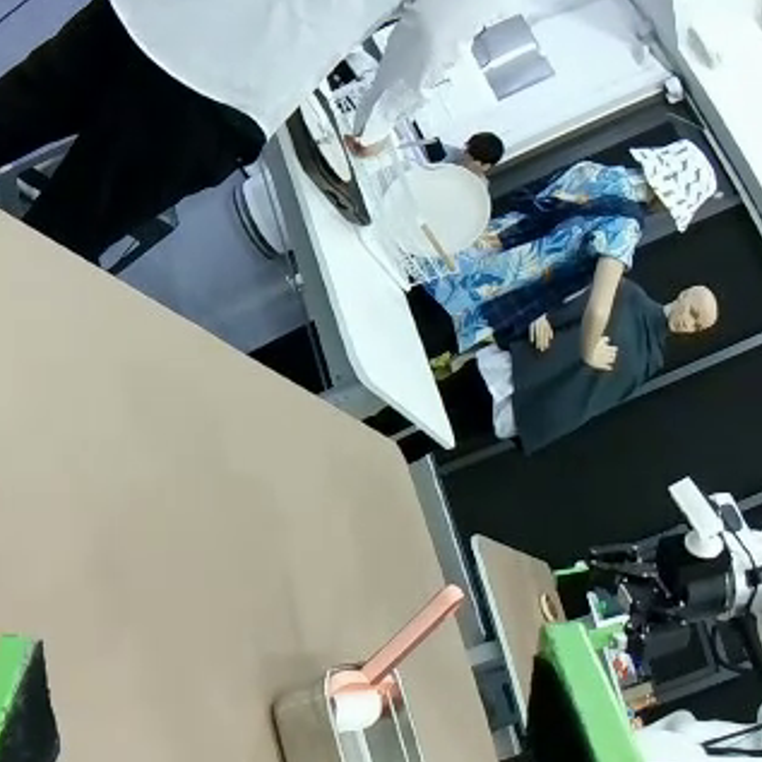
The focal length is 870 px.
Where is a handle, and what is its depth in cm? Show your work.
Location: (450, 599)
Opposite edges: (365, 680), (460, 588)
Size in pixels = sqrt((460 - 365)**2 + (680 - 588)**2) = 132 px
True size ~ 11.1 cm
Distance from the camera = focal length * true size / size in pixels = 870 * 11.1 / 132 = 73.2 cm
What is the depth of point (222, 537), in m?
0.719
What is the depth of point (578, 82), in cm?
342.5
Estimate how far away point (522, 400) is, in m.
2.922
